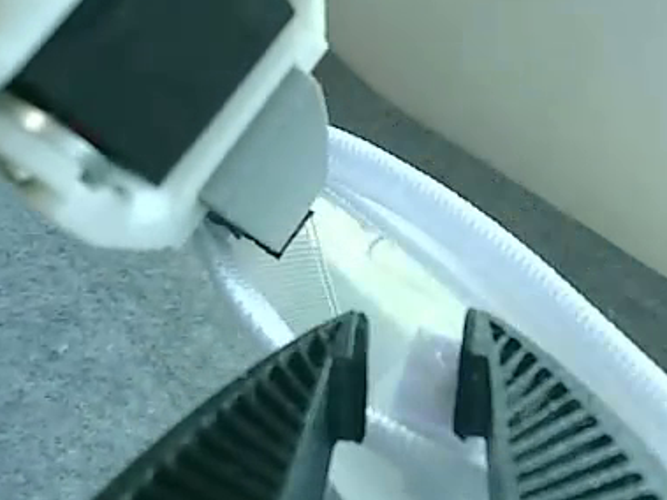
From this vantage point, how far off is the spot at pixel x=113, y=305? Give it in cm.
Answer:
approx. 41.8 cm
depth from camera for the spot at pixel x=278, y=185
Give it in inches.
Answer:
approx. 5.1 in
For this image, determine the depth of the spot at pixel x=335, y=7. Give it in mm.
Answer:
approx. 688 mm
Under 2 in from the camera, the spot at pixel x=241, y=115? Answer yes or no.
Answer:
no
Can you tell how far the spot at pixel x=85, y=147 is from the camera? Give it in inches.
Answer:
approx. 3.7 in
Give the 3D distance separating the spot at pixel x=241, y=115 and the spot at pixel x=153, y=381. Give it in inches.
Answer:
approx. 11.4 in
